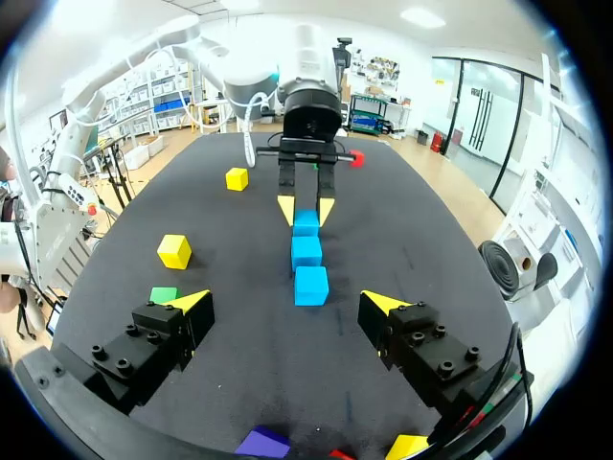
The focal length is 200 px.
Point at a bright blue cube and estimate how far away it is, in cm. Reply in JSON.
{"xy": [311, 289], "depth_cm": 18.0}
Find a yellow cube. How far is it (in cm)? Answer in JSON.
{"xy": [173, 251], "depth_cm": 19.9}
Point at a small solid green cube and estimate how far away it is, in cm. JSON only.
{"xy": [160, 294], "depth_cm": 15.5}
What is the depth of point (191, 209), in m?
0.307
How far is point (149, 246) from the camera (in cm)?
23.8
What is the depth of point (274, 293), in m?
0.204
